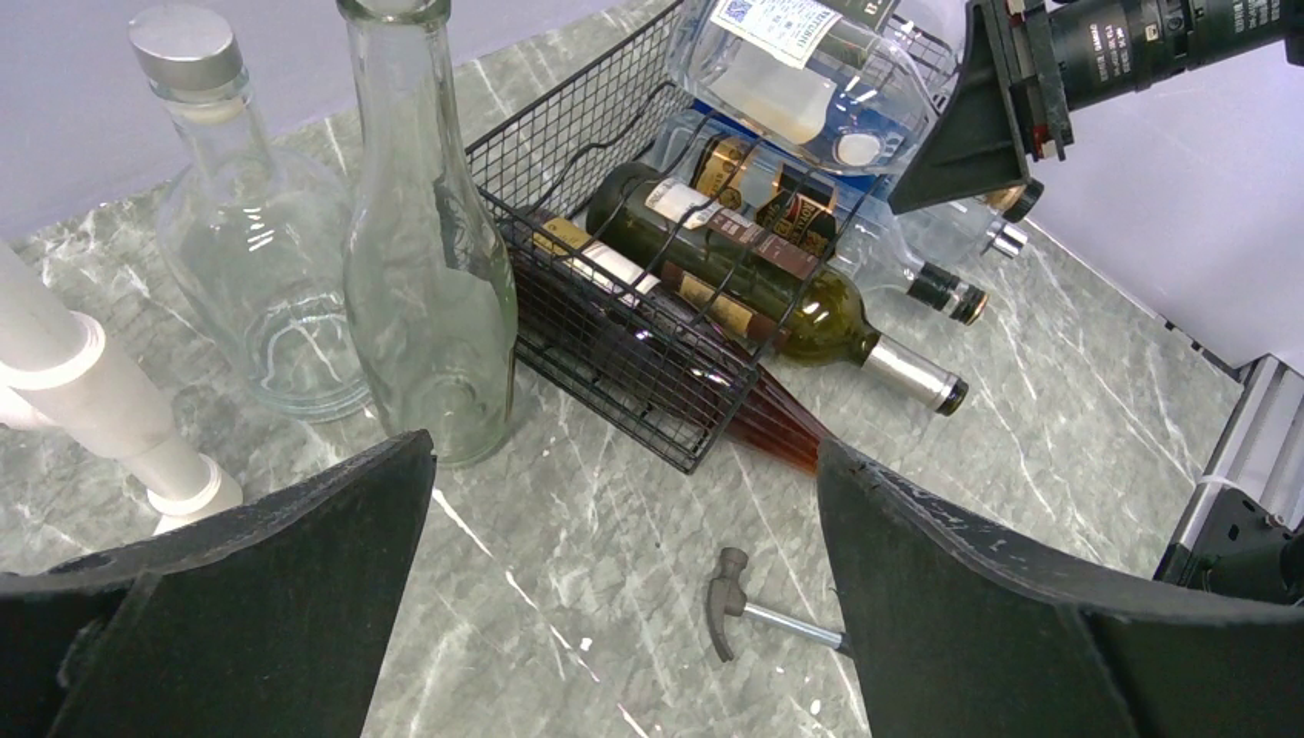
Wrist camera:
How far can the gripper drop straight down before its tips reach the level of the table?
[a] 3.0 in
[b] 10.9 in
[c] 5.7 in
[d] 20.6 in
b
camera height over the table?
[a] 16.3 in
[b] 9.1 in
a
